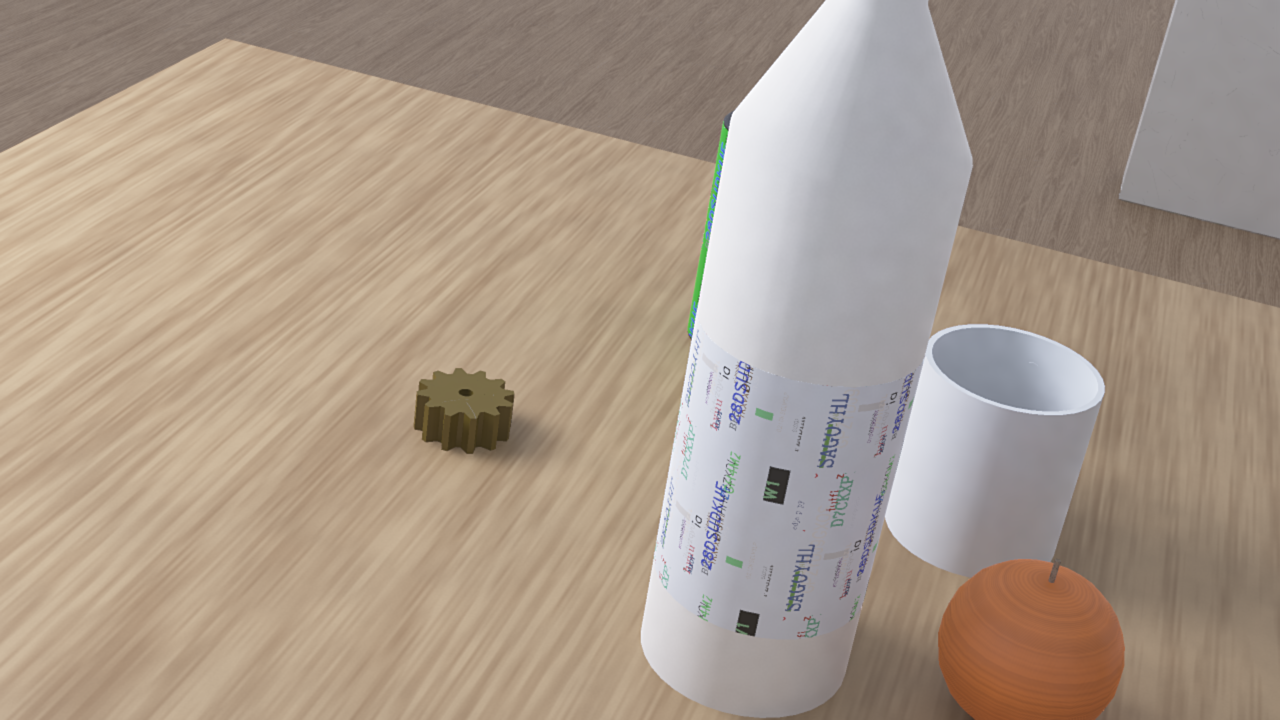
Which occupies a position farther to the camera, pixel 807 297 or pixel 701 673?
pixel 701 673

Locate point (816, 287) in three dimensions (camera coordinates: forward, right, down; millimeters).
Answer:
(600, 61, -25)

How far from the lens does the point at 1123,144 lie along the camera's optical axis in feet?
11.504

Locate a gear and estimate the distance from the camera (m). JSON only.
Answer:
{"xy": [463, 410], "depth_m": 0.829}

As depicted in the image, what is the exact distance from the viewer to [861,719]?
2.300ft

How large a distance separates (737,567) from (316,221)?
1.535 feet

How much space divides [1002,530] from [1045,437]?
0.051 metres

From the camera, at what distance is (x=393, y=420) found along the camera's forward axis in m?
0.850

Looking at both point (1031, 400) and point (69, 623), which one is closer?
point (69, 623)

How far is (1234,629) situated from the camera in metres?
0.794

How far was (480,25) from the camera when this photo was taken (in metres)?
3.595

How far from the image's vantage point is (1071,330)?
1.048 metres

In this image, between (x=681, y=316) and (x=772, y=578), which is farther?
(x=681, y=316)

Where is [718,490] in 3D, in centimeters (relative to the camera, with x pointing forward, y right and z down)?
(65.2, 3.0, 4.9)

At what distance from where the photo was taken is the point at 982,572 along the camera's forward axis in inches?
27.64

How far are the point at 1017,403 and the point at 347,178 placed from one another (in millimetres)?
468

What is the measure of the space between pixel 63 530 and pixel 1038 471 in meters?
0.427

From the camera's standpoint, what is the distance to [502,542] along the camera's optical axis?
77.3 cm
